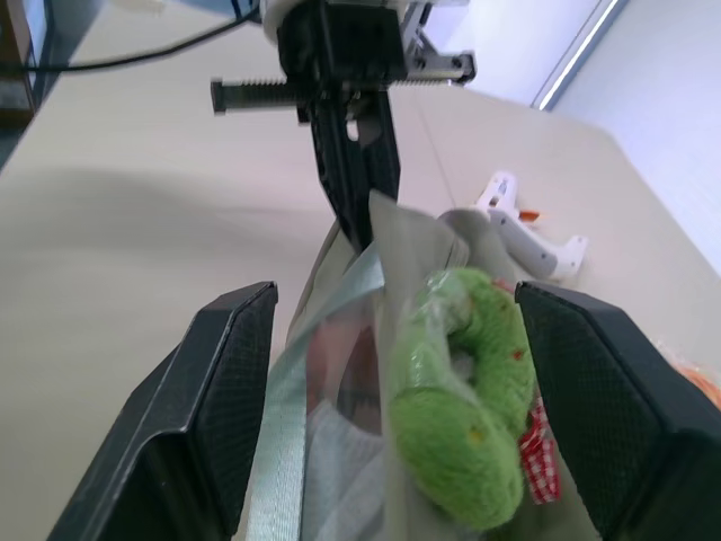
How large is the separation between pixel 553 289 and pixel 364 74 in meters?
0.118

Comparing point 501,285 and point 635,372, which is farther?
point 501,285

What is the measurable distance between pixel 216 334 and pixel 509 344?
0.276 ft

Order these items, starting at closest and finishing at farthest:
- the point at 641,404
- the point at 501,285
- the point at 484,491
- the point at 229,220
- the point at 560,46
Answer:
the point at 641,404, the point at 484,491, the point at 501,285, the point at 229,220, the point at 560,46

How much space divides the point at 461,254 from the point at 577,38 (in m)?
1.199

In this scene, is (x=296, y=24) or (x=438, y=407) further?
(x=296, y=24)

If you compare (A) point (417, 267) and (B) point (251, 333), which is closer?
(B) point (251, 333)

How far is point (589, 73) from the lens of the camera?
42.13 inches

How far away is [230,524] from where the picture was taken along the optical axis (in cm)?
6.7

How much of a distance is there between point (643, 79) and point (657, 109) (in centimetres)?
8.6

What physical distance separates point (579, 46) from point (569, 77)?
7.1cm

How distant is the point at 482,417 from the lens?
0.101m

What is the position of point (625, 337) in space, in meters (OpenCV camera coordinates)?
(0.042, 0.011, 0.069)

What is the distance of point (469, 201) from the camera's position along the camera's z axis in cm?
49.0

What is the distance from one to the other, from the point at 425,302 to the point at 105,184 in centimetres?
30.9

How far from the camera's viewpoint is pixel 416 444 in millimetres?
98

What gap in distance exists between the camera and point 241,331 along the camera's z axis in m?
0.075

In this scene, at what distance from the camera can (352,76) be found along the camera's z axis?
17.0 centimetres

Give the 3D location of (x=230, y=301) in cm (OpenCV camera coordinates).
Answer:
(-2.4, 0.6, 8.6)

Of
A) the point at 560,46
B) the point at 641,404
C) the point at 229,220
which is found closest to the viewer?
the point at 641,404

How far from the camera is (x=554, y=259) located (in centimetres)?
43.0

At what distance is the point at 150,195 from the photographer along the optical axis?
343mm

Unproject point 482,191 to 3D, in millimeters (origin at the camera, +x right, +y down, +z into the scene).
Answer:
(148, -90, 512)
